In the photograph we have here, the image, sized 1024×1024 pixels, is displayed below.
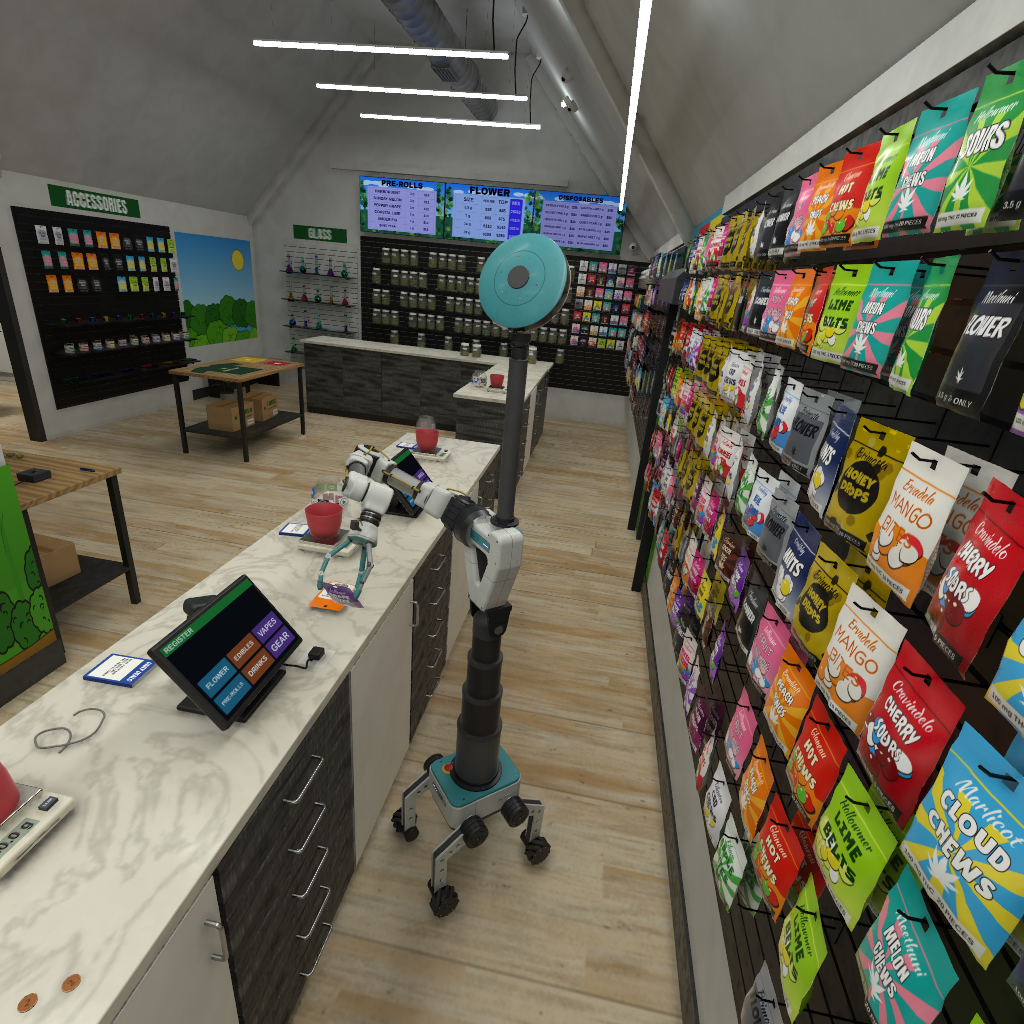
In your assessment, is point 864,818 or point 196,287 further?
point 196,287

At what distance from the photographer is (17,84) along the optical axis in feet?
15.664

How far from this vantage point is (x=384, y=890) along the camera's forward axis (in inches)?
80.81

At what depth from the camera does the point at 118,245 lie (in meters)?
6.462

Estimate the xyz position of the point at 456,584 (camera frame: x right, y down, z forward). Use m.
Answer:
(-0.306, 0.399, 3.070)

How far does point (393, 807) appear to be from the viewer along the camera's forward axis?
2369 mm

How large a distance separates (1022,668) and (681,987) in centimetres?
196.1

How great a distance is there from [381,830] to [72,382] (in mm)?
6305

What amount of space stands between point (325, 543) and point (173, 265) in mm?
7150

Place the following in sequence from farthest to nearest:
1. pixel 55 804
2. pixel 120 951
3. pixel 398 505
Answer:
1. pixel 398 505
2. pixel 55 804
3. pixel 120 951

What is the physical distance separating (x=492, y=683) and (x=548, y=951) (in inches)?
37.47

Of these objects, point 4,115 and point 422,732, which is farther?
point 4,115

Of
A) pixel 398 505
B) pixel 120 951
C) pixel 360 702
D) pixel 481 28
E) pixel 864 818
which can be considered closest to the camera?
pixel 864 818

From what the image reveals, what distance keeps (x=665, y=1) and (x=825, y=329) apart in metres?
2.098

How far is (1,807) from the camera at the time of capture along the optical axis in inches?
41.65

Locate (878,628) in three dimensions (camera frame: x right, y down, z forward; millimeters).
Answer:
(485, 154, 738)

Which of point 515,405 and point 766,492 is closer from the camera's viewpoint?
point 766,492

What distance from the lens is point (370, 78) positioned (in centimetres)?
795.2

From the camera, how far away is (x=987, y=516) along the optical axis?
577mm

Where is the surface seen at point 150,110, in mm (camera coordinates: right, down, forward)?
(-3862, -4289, 5956)

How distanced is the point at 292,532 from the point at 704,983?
2107mm

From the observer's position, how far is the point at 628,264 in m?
8.280

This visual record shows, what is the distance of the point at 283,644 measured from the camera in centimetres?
154.7
